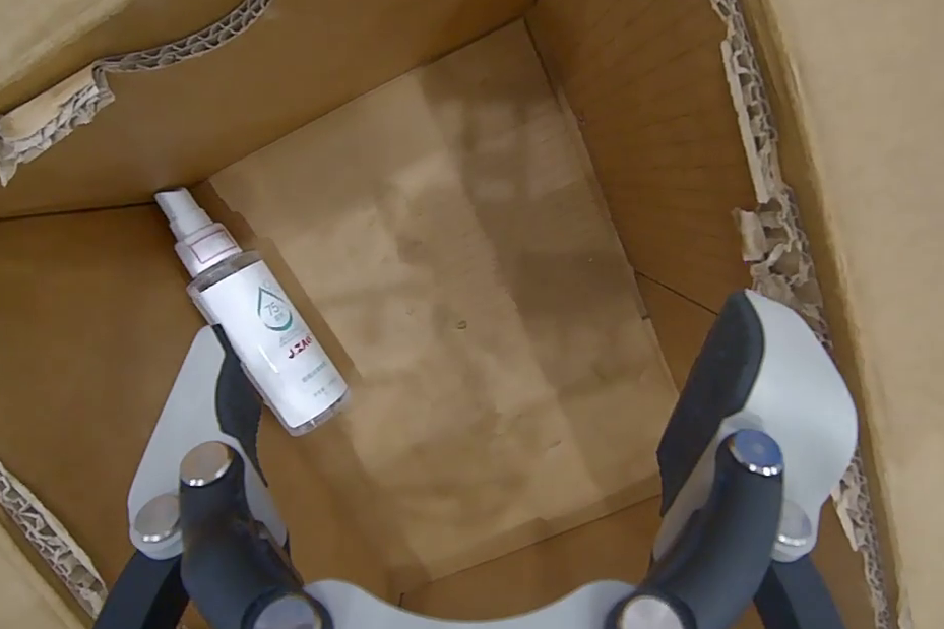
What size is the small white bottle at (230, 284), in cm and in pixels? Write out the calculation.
Actual span ≈ 13.3 cm
Opposite edges: (165, 191), (325, 420)
Apparent span = √((325 − 165)² + (420 − 191)²) = 279 px
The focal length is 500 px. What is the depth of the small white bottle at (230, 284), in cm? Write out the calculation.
Distance = focal length × actual span / apparent span = 500 × 13.3 / 279 = 23.8 cm
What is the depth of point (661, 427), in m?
0.299
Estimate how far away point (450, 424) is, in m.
0.294
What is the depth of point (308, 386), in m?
0.239
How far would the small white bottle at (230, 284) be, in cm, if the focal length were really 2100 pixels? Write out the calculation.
Distance = focal length × actual span / apparent span = 2100 × 13.3 / 279 = 100.1 cm
